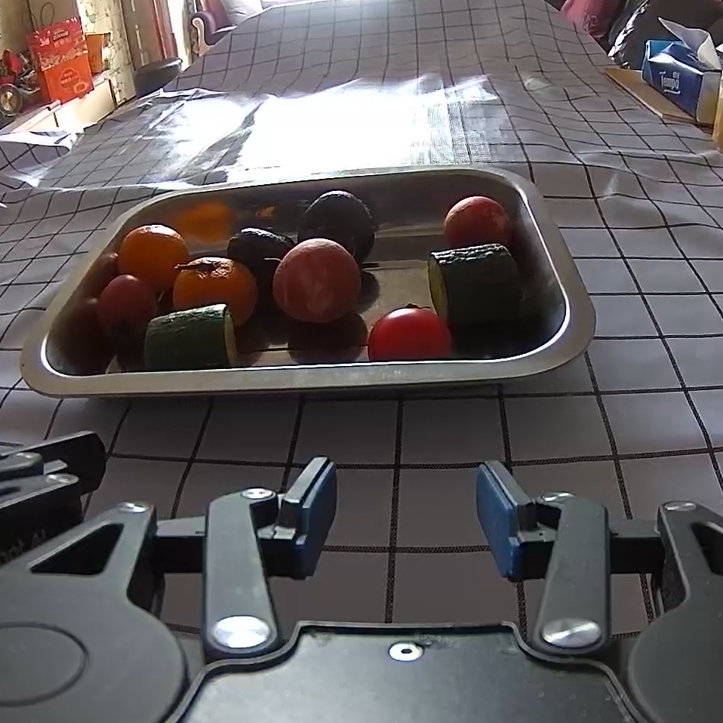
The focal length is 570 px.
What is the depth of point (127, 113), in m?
0.63
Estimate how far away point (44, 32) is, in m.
2.54
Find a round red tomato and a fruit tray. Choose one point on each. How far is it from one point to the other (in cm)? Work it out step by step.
Round red tomato: pixel (404, 333), depth ≈ 21.8 cm
Fruit tray: pixel (552, 337), depth ≈ 22.0 cm
Difference across the image ≈ 5.8 cm
Depth difference = 22.0 − 21.8 = 0.2 cm
Straight-line distance = √(difference across the image² + depth difference²) = √(5.8² + 0.2²) = 5.8 cm
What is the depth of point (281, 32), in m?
0.75
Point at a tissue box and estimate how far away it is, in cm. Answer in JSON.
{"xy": [673, 68], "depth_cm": 50.8}
